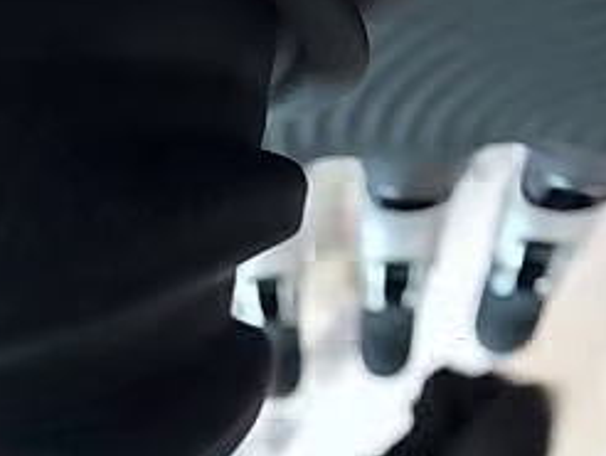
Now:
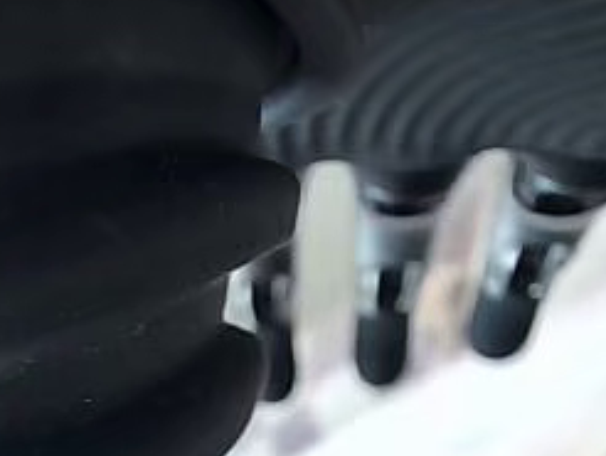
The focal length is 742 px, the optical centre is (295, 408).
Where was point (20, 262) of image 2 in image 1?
on the gripper
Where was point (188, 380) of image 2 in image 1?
on the gripper
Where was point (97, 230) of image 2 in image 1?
on the gripper
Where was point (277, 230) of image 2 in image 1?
on the gripper
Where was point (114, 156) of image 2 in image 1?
on the gripper
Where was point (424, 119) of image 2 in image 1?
on the gripper
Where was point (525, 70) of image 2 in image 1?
on the gripper
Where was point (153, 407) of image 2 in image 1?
on the gripper
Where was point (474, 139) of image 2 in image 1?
on the gripper
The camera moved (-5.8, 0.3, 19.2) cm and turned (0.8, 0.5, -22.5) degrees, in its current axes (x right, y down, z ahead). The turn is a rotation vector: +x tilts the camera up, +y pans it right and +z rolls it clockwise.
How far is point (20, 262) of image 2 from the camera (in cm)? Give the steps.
Match in image 1: it moves with the camera, so can't triangulate
Depth by eye ≈ 5.0 cm
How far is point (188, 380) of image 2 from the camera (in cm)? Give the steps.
Match in image 1: it moves with the camera, so can't triangulate
Depth by eye ≈ 6.6 cm
